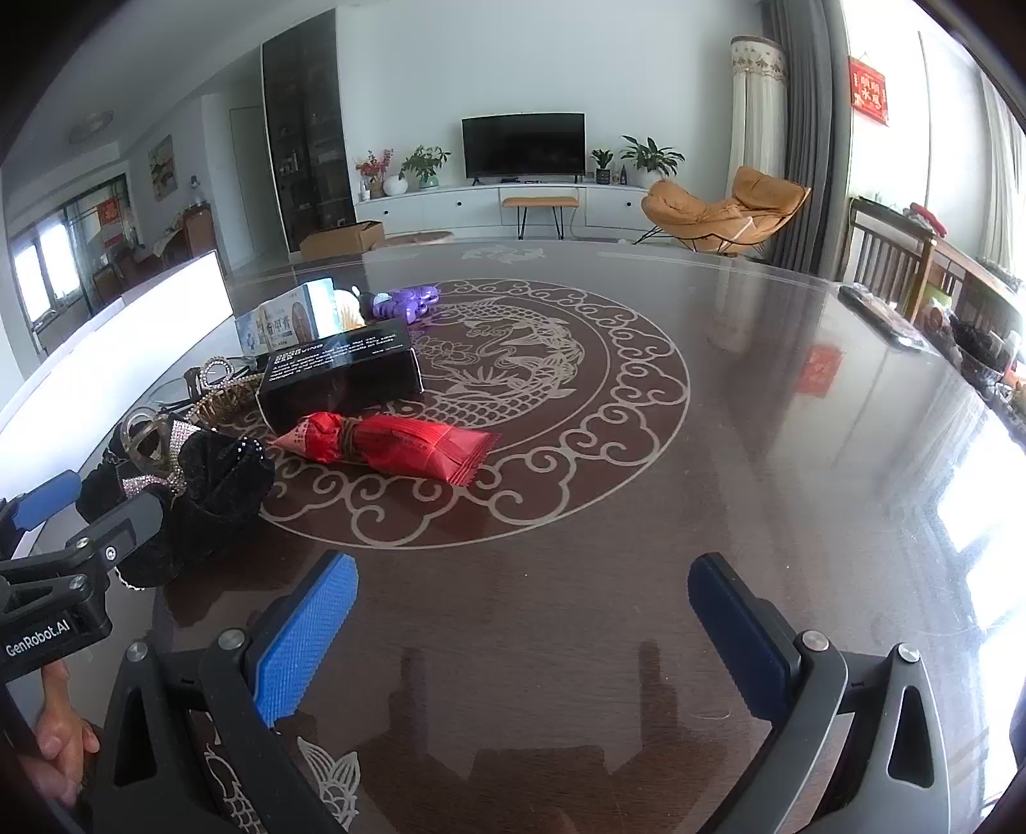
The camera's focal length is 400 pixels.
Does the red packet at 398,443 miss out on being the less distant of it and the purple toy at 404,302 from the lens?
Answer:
No.
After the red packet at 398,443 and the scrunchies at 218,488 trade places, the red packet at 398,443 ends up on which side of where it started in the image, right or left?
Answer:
Left.
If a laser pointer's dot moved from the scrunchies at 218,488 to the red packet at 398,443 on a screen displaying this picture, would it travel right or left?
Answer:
Right.
